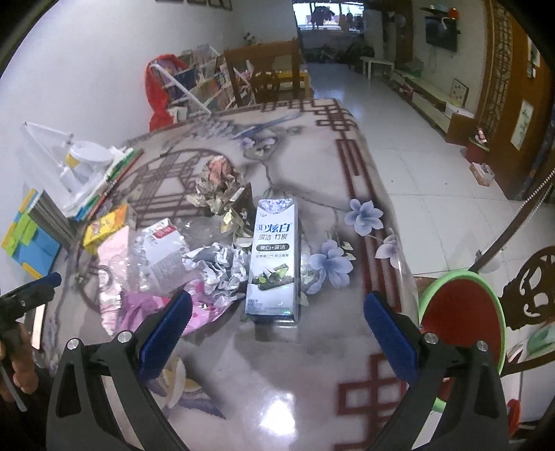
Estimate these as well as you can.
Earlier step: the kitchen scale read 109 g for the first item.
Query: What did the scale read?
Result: 109 g
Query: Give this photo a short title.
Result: Gripper over a cluttered dining table
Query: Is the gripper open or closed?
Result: The gripper is open, with its fingers spread apart.
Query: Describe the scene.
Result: A cluttered dining table with a glossy, flower-patterned cover holds a dark packet with pale lettering, crumpled plastic and a pink bag. Black gripper fingers reach in from the bottom of the view. Behind the table are a wooden chair and a tiled room, with a green and red basin on the floor to the right.
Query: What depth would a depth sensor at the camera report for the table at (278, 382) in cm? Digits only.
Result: 17.8
